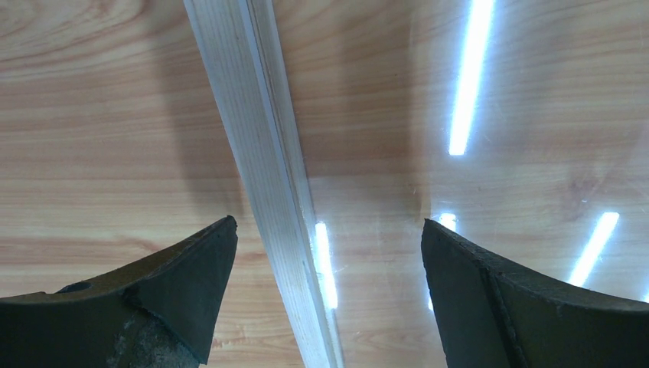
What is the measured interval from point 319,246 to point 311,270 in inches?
0.54

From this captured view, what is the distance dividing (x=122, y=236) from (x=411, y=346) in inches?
7.48

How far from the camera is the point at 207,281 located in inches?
4.44

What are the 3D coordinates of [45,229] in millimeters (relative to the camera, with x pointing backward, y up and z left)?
(-167, -22, 145)

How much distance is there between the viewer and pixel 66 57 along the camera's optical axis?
0.385 feet

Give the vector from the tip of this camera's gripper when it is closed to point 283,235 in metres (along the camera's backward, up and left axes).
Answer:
(-0.003, -0.005, 0.020)

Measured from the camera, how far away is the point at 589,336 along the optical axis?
2.12 inches

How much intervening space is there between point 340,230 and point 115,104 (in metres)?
0.109

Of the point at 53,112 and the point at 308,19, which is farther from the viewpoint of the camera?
the point at 53,112

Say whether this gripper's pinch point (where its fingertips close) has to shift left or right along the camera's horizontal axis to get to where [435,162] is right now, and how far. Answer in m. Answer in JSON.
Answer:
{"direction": "right", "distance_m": 0.046}

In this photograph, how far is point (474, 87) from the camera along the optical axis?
0.395ft

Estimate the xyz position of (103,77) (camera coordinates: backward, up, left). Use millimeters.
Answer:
(-121, 41, 84)

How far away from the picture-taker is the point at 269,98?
0.121 metres

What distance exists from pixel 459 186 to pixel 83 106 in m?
0.158

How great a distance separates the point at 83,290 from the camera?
6.9cm

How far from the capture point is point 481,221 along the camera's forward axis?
15.8cm

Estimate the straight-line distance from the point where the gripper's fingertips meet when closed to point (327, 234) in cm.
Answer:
1.6

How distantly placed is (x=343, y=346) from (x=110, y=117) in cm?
19.1

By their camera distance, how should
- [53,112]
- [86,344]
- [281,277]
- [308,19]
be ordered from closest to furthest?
[86,344], [308,19], [53,112], [281,277]

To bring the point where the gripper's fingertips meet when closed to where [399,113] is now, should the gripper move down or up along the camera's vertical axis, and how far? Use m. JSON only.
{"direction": "up", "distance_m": 0.046}

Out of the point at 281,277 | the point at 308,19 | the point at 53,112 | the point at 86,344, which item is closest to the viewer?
the point at 86,344

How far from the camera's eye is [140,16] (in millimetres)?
109

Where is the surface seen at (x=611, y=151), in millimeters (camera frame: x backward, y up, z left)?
(-135, 15, -116)

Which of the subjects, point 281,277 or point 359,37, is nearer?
point 359,37

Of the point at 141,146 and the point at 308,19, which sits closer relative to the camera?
the point at 308,19

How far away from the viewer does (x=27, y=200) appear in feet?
0.513

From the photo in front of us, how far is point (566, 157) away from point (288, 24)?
12.3cm
